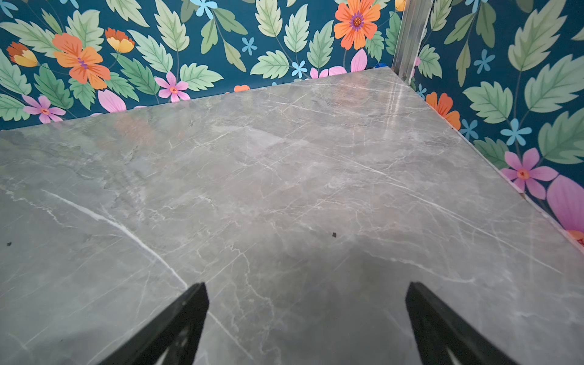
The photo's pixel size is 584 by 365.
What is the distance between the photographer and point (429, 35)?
1.179 ft

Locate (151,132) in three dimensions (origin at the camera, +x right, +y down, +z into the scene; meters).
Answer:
(-0.247, -0.065, 0.325)

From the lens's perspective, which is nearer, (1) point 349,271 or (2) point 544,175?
(1) point 349,271

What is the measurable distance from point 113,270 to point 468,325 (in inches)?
10.23

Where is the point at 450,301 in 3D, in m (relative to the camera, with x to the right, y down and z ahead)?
(0.106, 0.087, 0.151)

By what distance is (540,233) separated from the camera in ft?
0.580

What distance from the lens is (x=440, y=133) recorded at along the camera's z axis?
0.266 metres

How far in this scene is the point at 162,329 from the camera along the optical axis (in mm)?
66

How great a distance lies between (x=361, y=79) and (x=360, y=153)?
186 mm

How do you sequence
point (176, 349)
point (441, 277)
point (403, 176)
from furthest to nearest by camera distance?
point (403, 176) → point (441, 277) → point (176, 349)

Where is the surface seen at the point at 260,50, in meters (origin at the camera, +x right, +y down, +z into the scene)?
(-0.081, -0.210, 0.365)

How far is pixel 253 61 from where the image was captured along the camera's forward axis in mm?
375

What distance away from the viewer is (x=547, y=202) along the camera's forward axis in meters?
0.239

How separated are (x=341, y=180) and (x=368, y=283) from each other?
0.101 m

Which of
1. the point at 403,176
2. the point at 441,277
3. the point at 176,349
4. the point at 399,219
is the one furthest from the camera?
the point at 403,176

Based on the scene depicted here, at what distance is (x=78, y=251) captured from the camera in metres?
0.201

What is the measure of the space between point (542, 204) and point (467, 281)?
185 mm

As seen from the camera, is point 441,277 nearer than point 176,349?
No

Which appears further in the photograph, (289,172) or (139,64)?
(139,64)

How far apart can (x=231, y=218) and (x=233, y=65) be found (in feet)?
0.943

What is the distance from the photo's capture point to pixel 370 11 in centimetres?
35.5

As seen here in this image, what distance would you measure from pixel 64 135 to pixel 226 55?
0.298 m

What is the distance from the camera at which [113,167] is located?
0.275 metres
